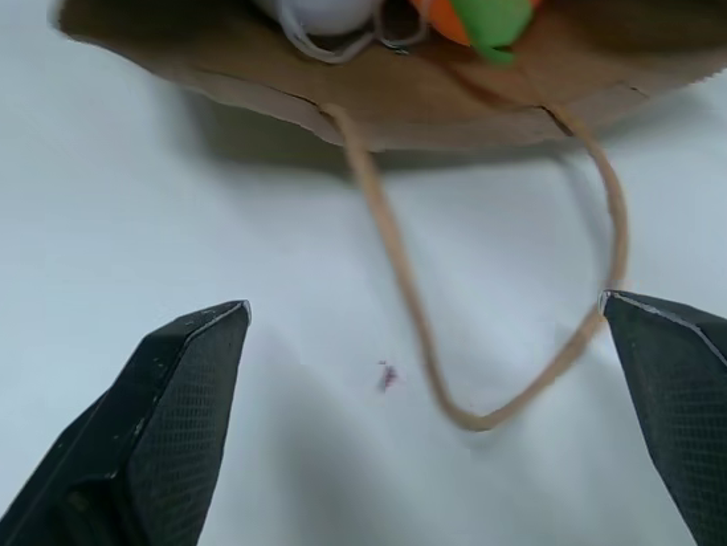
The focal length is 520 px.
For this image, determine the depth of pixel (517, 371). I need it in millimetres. Around 141 millimetres.
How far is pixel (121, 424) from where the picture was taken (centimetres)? Maybe 6.3 centimetres.
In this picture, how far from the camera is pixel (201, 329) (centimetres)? The camera is 8.1 centimetres from pixel (201, 329).
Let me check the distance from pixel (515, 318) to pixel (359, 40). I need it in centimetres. Close to 11.4 centimetres.
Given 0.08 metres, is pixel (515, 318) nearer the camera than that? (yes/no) no
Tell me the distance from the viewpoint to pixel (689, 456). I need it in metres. 0.075 metres, roughly.
